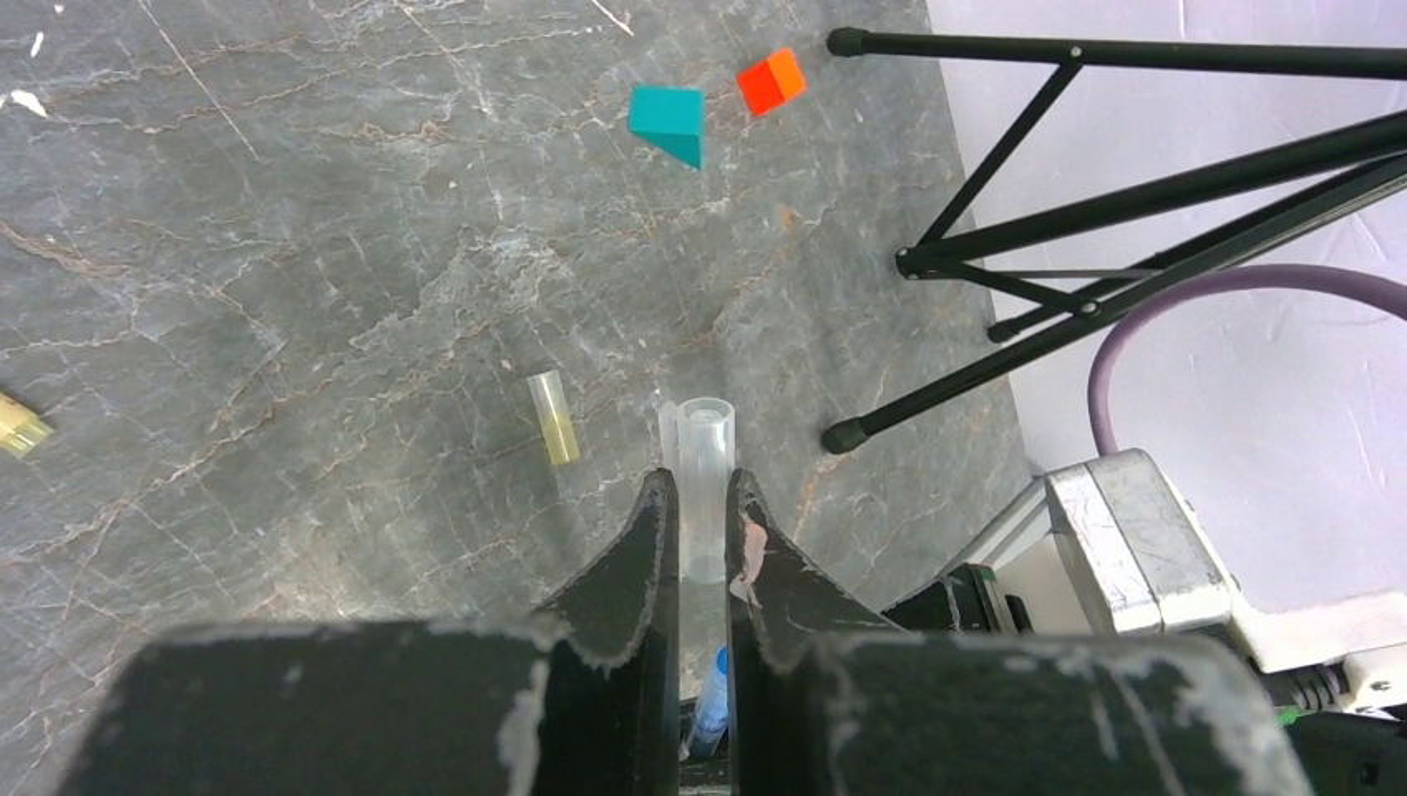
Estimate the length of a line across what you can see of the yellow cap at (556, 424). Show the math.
True span ≈ 3.8 cm
Opposite edges: (542, 374), (567, 463)
Span in pixels = √((567 − 542)² + (463 − 374)²) = 92 px
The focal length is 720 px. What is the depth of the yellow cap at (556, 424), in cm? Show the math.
Depth = focal length × true span ÷ span in pixels = 720 × 3.8 ÷ 92 = 29.7 cm
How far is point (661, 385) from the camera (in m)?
0.35
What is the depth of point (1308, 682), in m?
0.14
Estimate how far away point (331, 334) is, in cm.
24.7
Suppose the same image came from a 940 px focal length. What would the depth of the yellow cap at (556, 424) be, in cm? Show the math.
Depth = focal length × true span ÷ span in pixels = 940 × 3.8 ÷ 92 = 38.8 cm
